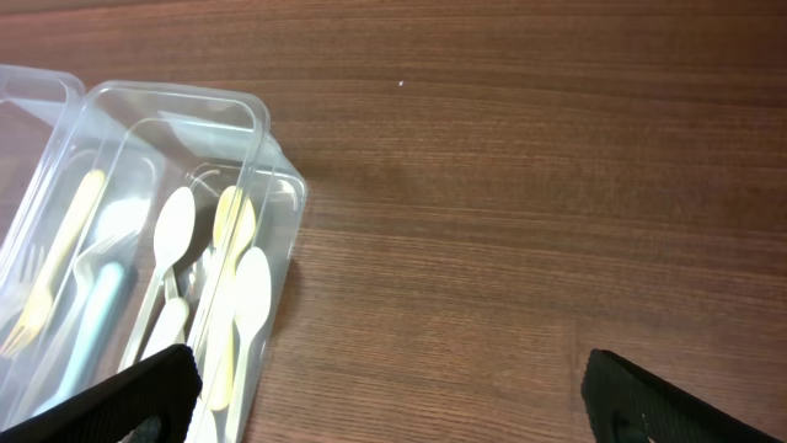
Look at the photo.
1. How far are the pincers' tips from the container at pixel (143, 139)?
Approx. 283 mm.
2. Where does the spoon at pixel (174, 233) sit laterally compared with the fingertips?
167 mm to the left.
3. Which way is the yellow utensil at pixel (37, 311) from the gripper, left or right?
Left.
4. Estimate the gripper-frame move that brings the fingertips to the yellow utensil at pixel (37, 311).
284 mm to the left, 127 mm down, 184 mm forward.
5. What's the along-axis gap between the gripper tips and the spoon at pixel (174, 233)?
Approx. 199 mm.
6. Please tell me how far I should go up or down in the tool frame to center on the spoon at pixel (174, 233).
64 mm down.
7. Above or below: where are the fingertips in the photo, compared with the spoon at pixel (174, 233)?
Below.
